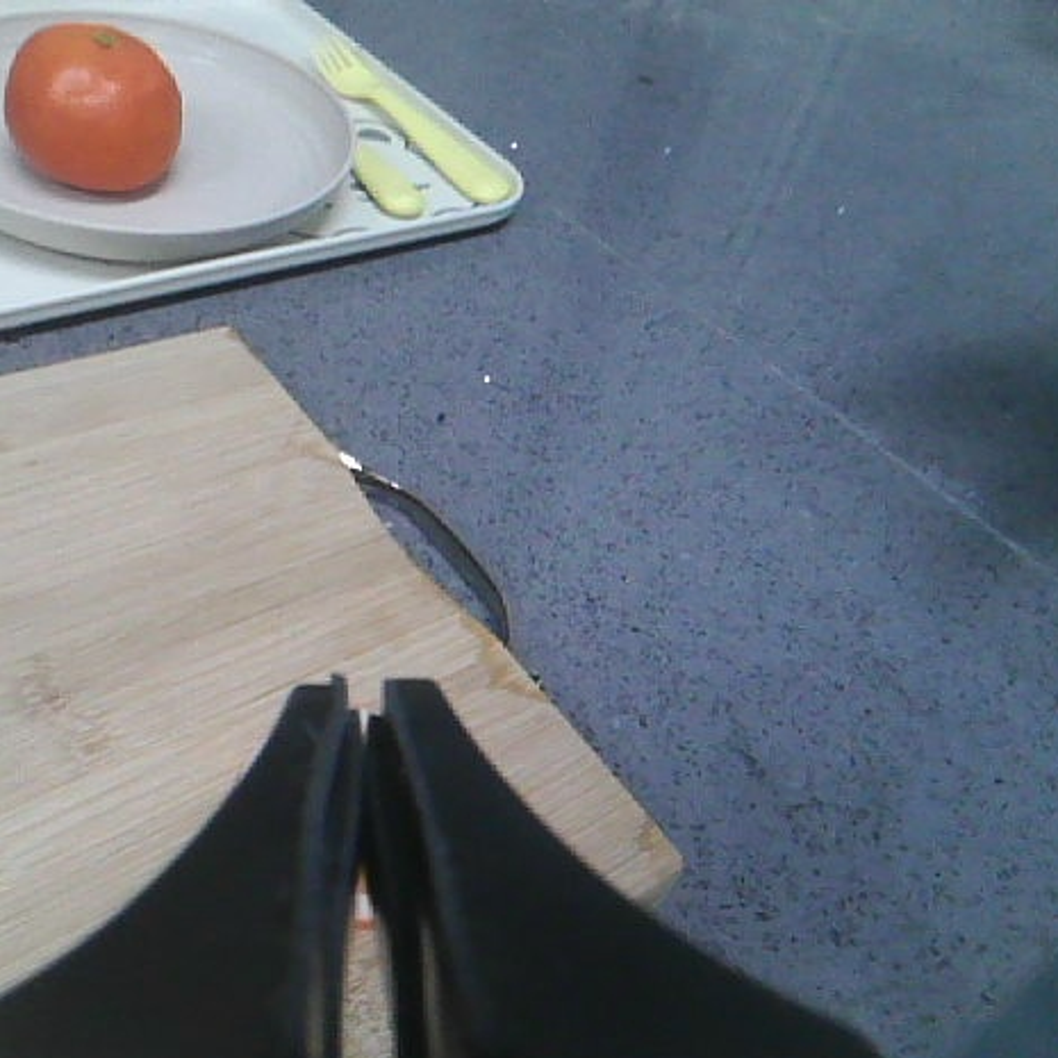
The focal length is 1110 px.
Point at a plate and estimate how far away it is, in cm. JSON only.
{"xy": [262, 158], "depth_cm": 53.3}
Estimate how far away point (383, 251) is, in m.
0.495
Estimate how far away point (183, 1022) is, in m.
0.062
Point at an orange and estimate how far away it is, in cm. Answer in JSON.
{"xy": [92, 96], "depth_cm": 43.8}
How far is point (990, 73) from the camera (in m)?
0.790
